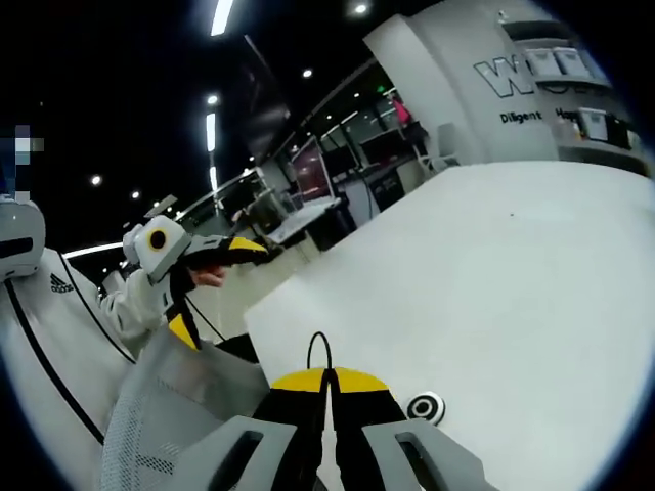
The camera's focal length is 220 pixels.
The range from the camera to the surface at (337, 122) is 3.69 meters.
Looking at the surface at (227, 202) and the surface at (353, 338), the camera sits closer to the surface at (353, 338).
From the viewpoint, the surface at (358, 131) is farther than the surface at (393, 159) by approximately 1.29 meters.
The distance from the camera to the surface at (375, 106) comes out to 2.99 meters.
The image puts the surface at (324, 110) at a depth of 3.67 meters.
